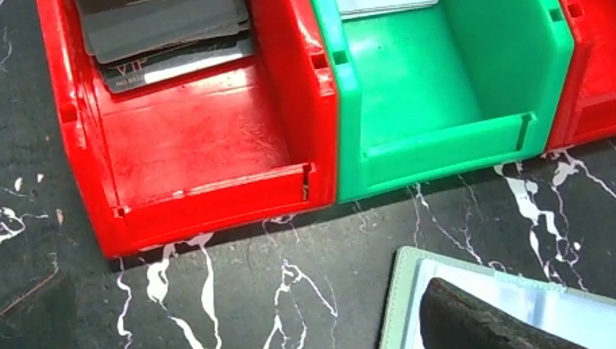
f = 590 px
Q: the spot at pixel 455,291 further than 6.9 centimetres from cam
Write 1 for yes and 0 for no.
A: 1
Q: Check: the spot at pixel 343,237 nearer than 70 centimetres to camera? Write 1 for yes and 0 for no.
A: 1
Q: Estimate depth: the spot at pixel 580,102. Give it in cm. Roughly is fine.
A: Roughly 32 centimetres
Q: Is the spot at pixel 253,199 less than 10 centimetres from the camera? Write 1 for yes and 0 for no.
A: 0
